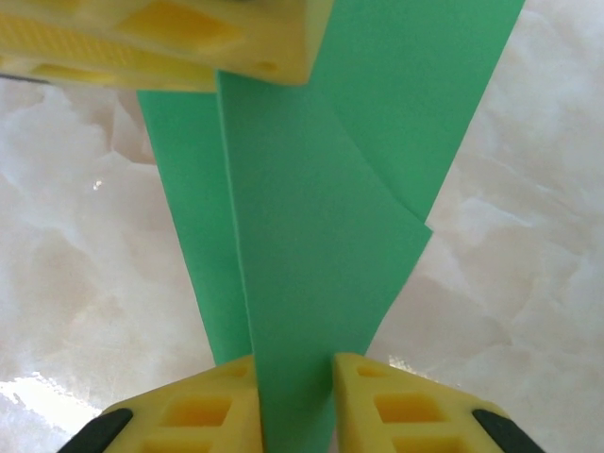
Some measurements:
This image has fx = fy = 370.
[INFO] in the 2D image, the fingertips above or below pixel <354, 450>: above
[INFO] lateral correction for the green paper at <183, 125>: left
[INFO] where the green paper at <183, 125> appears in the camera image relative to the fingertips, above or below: above
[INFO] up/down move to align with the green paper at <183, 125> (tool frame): 5.3 cm up
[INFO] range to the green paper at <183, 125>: 11.1 cm
